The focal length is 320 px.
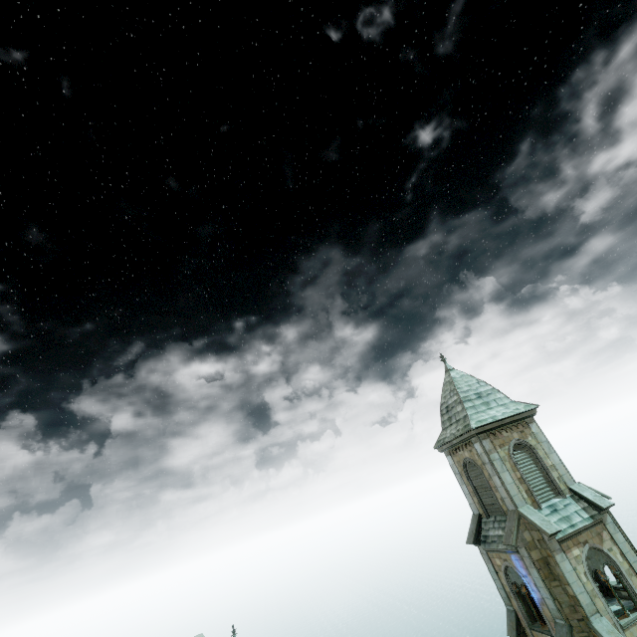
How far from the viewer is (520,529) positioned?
18438 mm

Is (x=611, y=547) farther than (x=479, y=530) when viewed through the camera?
No

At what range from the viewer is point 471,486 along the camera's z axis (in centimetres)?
2261

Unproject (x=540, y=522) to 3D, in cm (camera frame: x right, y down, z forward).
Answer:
(1246, 1140, 1784)

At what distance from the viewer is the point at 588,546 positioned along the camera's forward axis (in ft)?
57.7

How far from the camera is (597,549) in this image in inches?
695

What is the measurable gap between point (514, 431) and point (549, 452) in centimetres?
246

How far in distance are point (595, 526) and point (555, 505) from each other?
6.32ft

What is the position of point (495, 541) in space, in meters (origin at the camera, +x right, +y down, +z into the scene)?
(11.15, 14.11, 20.11)

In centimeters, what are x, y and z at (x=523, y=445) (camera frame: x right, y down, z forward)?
(1367, 848, 2128)

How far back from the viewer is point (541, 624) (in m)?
18.0

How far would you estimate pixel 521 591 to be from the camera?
20.8 meters

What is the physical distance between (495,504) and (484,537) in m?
2.56

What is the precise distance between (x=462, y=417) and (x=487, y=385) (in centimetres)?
356

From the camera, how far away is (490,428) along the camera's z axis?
21.3 meters

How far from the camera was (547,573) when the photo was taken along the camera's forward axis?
17375mm

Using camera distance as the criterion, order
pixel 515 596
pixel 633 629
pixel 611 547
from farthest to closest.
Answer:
pixel 515 596
pixel 611 547
pixel 633 629

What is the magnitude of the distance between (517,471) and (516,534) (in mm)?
3613

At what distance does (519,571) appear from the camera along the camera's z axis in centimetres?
1869

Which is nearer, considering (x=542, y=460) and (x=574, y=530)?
(x=574, y=530)

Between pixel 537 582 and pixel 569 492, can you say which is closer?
pixel 537 582

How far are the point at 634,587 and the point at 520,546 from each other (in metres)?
5.60

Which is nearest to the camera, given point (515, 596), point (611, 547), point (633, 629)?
point (633, 629)
